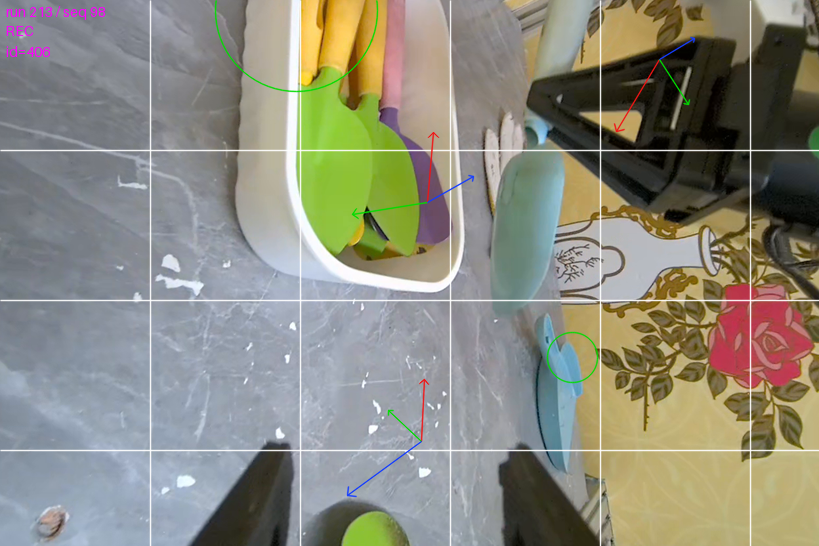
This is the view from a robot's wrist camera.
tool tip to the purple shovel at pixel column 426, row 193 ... 9.4 inches
